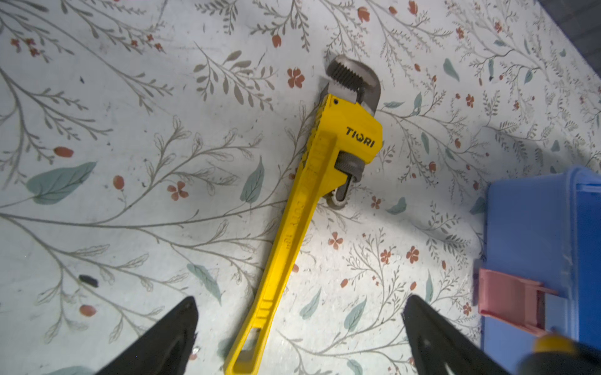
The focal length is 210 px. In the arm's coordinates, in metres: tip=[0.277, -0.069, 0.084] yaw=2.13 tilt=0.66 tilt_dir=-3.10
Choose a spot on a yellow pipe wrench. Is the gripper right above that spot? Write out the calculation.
Yellow pipe wrench: at (312, 181)
Where the gripper would land: (267, 271)
Gap right in the picture ≈ 0.034 m
Gap up in the picture ≈ 0.062 m
Picture right, in the arm's axes = (cos(yaw), sin(yaw)) = (cos(2.13), sin(2.13)) = (-0.531, 0.848)
Picture up, in the arm's axes = (-sin(yaw), cos(yaw)) = (-0.848, -0.531)
Move = gap right × picture right + gap up × picture up = 0.034 × (-0.531, 0.848) + 0.062 × (-0.848, -0.531) = (-0.071, -0.004) m
Goal = tip + move = (0.277, -0.069) + (-0.071, -0.004) = (0.206, -0.073) m
Distance to move = √((-0.071)² + (-0.004)²) = 0.071 m
Lined up (within 0.02 m)? 0.071 ≥ 0.02, so no
